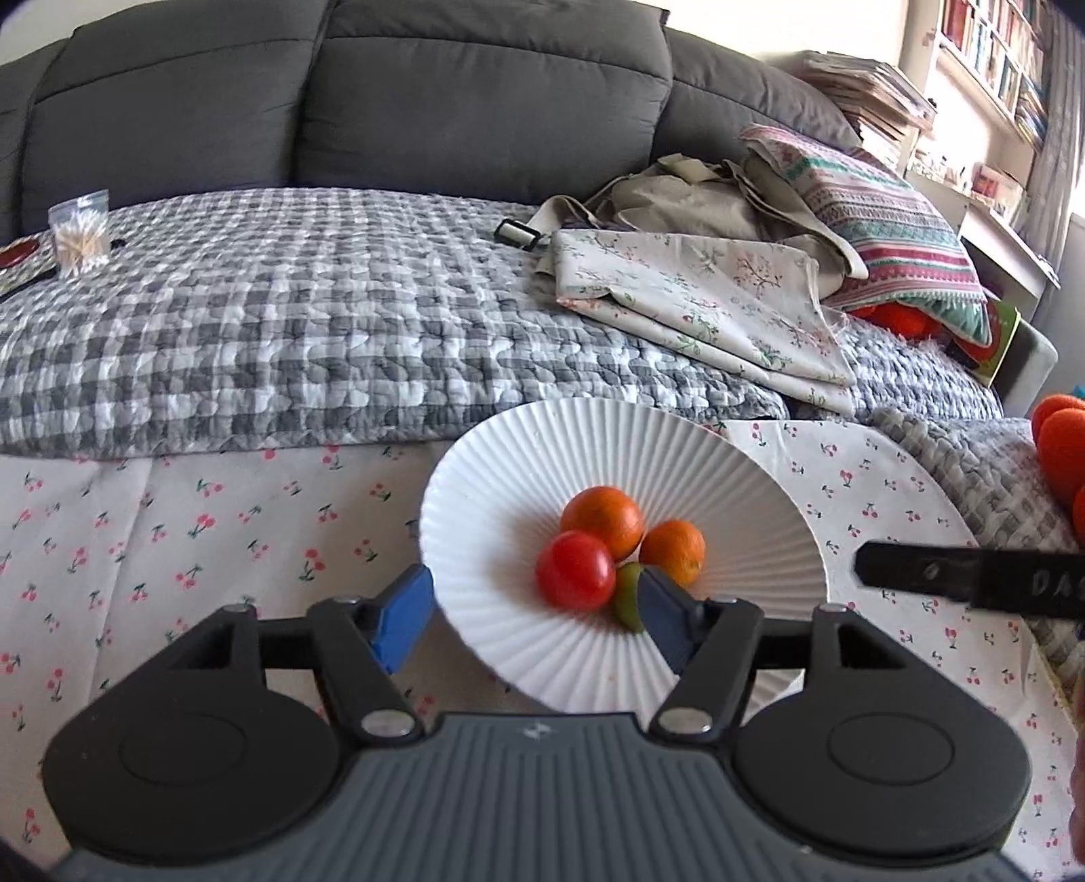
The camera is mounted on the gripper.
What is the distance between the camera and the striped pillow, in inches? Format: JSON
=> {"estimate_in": 19.3}
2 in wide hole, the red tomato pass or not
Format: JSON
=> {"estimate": true}
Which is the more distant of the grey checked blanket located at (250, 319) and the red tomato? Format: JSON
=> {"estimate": "grey checked blanket"}
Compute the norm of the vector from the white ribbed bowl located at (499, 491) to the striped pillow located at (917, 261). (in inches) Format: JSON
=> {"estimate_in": 24.9}
